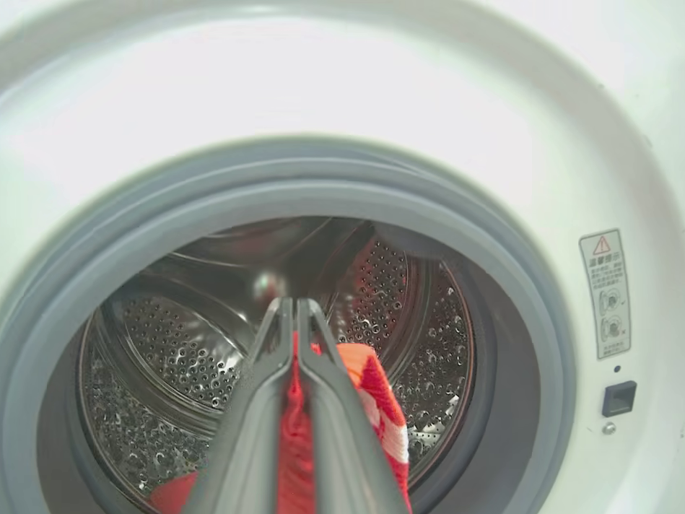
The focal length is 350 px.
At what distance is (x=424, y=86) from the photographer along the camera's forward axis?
0.150 meters

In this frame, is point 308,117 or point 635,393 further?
point 635,393

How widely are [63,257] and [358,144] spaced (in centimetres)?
12.7

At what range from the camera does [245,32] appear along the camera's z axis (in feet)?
0.442

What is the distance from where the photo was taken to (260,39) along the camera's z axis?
0.136m

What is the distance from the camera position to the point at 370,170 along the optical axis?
0.487ft

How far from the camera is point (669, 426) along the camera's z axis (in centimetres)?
21.6

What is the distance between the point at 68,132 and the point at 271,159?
0.260 ft

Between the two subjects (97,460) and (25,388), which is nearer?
(25,388)

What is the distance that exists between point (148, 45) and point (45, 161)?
6.0cm

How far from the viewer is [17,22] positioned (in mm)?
111

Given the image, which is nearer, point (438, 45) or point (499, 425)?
point (438, 45)

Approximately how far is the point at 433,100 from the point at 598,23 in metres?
0.075

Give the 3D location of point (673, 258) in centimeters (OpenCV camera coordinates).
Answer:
(16.7, 0.1, 19.1)

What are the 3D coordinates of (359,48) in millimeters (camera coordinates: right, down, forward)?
(7, -83, 144)

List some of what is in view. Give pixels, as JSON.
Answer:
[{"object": "shiny perforated steel drum", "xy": [164, 357]}, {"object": "grey rubber ring", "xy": [271, 188]}]

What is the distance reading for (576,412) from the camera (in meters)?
0.211

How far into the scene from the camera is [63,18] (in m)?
0.116
